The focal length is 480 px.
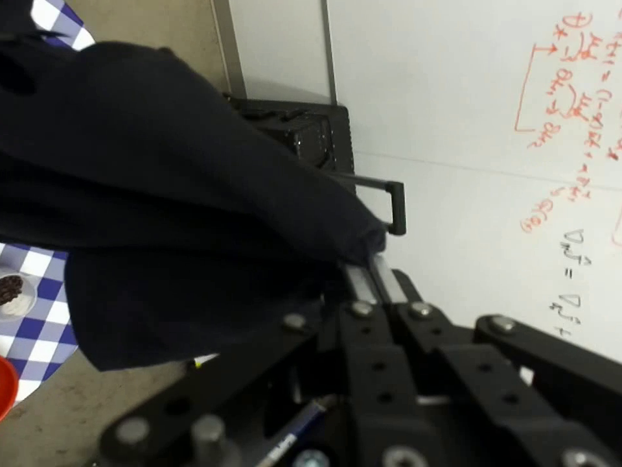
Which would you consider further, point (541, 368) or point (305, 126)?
point (305, 126)

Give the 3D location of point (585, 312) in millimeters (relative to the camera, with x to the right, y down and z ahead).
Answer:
(786, 227, 1437)

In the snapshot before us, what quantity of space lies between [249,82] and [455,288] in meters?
1.111

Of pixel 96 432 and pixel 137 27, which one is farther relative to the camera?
pixel 96 432

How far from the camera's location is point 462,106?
1369 millimetres

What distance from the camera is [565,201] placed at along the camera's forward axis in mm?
1318

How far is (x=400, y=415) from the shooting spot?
0.084m

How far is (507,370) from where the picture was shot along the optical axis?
3.90 inches

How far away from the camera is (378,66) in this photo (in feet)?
4.845

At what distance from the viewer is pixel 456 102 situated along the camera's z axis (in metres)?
1.376

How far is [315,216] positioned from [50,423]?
2.026 m

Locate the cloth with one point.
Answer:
(169,169)

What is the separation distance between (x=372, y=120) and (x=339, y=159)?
16.4cm

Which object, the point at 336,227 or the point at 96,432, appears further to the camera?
the point at 96,432

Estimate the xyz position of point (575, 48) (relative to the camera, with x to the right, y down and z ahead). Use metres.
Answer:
(0.597, -0.420, 1.132)

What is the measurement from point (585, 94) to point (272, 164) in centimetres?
122.9

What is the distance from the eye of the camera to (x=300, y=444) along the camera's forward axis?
8.8cm

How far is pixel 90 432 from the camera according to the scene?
1.922 meters
